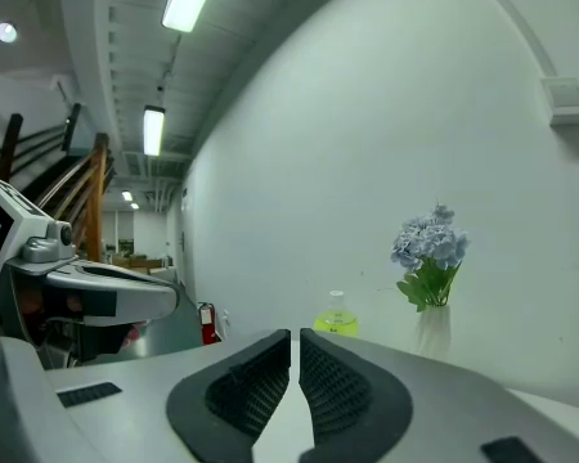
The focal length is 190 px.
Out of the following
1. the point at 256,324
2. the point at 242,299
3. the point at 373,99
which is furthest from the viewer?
the point at 242,299

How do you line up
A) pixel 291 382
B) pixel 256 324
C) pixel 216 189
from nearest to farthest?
1. pixel 291 382
2. pixel 256 324
3. pixel 216 189

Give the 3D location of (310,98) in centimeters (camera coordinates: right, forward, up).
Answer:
(8.4, 72.5, 55.5)

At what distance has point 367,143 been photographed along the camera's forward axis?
530mm

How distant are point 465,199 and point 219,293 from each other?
1.788m

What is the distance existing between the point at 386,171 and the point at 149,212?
484.8cm

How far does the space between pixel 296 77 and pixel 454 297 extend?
3.460ft

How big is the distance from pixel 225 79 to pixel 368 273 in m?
2.192

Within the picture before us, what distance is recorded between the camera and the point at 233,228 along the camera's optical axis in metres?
1.354

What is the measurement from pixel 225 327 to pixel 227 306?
0.234m

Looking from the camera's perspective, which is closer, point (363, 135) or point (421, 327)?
point (421, 327)

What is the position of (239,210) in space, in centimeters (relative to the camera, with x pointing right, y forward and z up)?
(-32.4, 126.4, 13.9)

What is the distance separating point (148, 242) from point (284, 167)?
440.9 centimetres

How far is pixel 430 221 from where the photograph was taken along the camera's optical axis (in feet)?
0.671

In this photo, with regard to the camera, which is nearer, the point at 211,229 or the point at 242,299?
the point at 242,299

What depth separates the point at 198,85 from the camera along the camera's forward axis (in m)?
1.696

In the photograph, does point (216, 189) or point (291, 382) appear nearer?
point (291, 382)

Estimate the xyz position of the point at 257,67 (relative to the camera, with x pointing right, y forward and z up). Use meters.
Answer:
(-0.232, 1.154, 1.160)

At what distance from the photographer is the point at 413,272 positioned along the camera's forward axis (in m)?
0.268

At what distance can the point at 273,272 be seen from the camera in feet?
3.056

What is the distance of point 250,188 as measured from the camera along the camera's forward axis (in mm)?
1142

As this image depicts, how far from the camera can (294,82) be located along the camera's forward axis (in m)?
0.818

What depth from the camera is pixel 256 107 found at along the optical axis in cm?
111.9
